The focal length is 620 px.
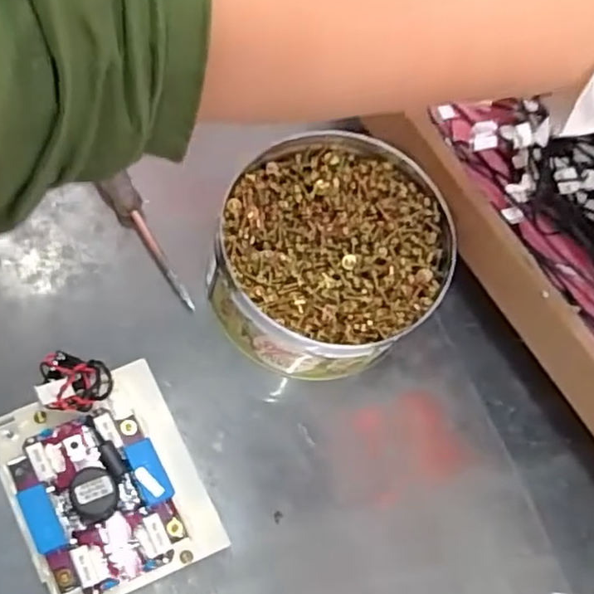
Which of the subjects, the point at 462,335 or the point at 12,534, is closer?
the point at 12,534

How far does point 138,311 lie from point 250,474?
136 mm

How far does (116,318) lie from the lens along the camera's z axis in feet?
1.392

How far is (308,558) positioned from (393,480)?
7.7cm

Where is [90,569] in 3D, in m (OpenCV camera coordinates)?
(-0.112, 0.150, 0.309)

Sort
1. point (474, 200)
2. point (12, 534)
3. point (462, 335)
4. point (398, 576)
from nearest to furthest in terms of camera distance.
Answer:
1. point (12, 534)
2. point (398, 576)
3. point (474, 200)
4. point (462, 335)

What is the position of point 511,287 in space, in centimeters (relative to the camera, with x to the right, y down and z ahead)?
(12.2, 0.1, 42.8)

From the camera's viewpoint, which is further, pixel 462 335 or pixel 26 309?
pixel 462 335

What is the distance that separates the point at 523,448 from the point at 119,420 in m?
0.274

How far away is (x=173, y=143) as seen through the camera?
27.1 centimetres

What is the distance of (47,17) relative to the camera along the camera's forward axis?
20.2 centimetres

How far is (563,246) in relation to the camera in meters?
0.468

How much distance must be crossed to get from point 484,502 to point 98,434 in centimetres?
25.6

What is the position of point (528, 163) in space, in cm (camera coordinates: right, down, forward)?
(13.7, -7.6, 47.2)

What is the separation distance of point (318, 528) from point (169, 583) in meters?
0.103

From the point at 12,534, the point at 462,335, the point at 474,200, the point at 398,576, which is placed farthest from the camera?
the point at 462,335

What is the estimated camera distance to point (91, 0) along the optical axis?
0.207 m

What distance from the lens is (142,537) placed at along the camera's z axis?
0.331 metres

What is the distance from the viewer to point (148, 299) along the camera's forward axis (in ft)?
1.423

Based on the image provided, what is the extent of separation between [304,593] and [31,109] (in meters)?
0.314

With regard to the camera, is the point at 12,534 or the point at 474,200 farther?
the point at 474,200

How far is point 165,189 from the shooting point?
491 mm

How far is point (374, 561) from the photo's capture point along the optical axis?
393mm
